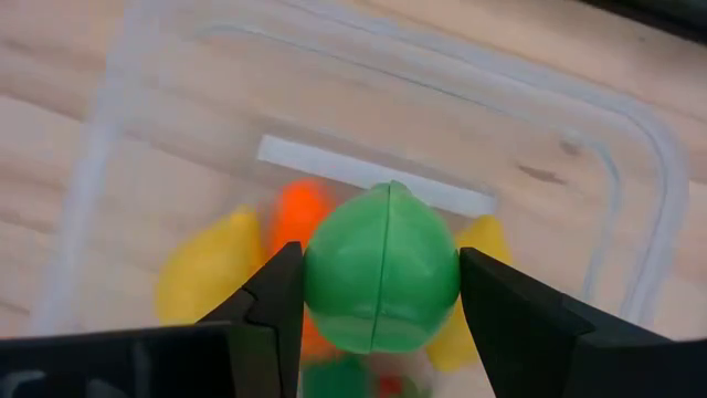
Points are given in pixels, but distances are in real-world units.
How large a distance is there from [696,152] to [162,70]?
26.2 cm

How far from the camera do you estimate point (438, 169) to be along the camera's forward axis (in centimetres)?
17.1

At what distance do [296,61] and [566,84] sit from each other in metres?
0.131

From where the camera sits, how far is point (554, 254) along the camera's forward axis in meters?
0.173

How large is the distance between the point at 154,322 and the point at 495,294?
0.522ft

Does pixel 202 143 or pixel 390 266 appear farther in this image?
pixel 202 143

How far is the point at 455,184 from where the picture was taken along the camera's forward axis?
172 mm

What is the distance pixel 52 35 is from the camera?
16.8cm

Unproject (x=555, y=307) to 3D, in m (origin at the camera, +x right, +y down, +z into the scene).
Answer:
(0.040, 0.021, 0.069)

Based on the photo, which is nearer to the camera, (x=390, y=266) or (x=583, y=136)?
(x=390, y=266)

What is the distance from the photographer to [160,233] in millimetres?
170

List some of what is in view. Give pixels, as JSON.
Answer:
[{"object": "clear tupperware", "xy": [652, 155]}]

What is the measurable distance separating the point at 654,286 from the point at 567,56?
0.121 meters

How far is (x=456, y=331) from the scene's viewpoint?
13.5 cm

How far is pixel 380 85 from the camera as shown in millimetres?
170

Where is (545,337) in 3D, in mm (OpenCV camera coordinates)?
(38, 26, 68)

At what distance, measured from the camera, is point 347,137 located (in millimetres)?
171
